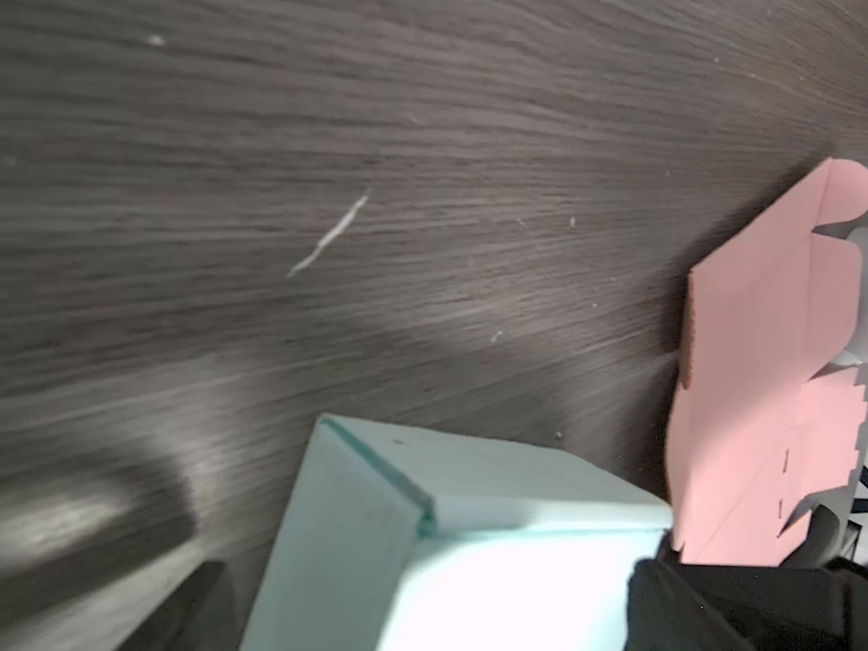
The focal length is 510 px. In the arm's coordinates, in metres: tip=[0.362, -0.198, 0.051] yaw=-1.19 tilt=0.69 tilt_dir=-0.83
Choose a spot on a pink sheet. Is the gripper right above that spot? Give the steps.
Pink sheet: pixel (763, 426)
Where the gripper would land: (420, 597)
Error right in the picture ≈ 0.291 m
Error up in the picture ≈ -0.071 m (measured parallel to the ground, though from here the point appears above the landing spot)
Picture right, in the arm's axes = (cos(yaw), sin(yaw)) = (cos(-1.19), sin(-1.19)) = (0.372, -0.928)
Picture up, in the arm's axes = (-sin(yaw), cos(yaw)) = (0.928, 0.372)
Move = error right × picture right + error up × picture up = 0.291 × (0.372, -0.928) + (-0.071) × (0.928, 0.372) = (0.042, -0.296) m
Target = tip + move = (0.362, -0.198) + (0.042, -0.296) = (0.404, -0.494) m
Distance to move = √(0.042² + (-0.296)²) = 0.299 m
Lined up (within 0.02 m)? 0.299 ≥ 0.02, so no
